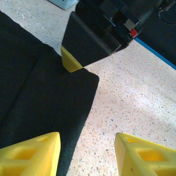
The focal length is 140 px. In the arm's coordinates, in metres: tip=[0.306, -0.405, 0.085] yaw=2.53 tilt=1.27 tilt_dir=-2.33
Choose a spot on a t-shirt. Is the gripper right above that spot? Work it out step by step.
T-shirt: at (12, 81)
Spot straight below the gripper: (58, 166)
Gap right in the picture ~ -0.071 m
Gap up in the picture ~ 0.086 m
Picture right, in the arm's axes = (cos(yaw), sin(yaw)) = (cos(2.53), sin(2.53)) = (-0.819, 0.574)
Picture up, in the arm's axes = (-sin(yaw), cos(yaw)) = (-0.574, -0.819)
Move = gap right * picture right + gap up * picture up = -0.071 * (-0.819, 0.574) + 0.086 * (-0.574, -0.819) = (0.009, -0.111) m
Target = tip + move = (0.306, -0.405) + (0.009, -0.111) = (0.315, -0.516) m
Length of the move = sqrt(0.009**2 + (-0.111)**2) = 0.111 m
Lined up (within 0.02 m)? 0.111 >= 0.02, so no
